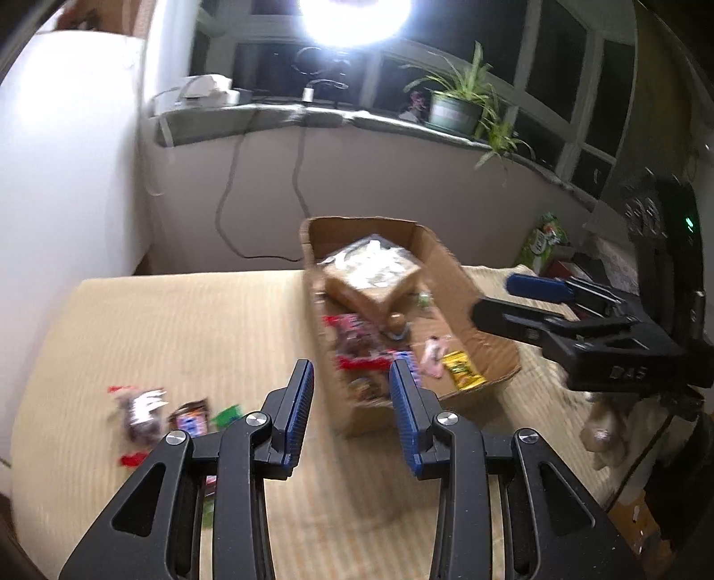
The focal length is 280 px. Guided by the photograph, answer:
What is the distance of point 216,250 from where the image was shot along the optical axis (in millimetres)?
599

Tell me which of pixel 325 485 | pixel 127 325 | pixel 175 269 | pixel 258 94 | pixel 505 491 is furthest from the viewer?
pixel 175 269

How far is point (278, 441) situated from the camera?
72mm

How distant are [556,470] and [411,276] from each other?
0.945 feet

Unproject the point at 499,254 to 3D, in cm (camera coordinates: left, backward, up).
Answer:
(-50.7, -84.4, 14.4)

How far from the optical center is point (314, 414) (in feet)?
0.686

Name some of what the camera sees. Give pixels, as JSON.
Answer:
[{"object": "bright lamp", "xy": [352, 17]}]

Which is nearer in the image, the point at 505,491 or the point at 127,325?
the point at 505,491

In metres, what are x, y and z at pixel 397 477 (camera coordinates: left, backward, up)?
(-0.034, -0.175, -0.138)

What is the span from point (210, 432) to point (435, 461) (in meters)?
0.183

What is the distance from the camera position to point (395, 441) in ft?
0.654

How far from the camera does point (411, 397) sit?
9.0 centimetres

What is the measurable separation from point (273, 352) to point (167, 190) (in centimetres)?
50.0

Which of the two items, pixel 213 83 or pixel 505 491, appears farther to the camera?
pixel 213 83

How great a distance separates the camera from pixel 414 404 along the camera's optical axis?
8.6cm

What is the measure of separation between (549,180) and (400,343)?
0.838m

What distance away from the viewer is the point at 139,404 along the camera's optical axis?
0.483ft

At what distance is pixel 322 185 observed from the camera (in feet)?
1.885
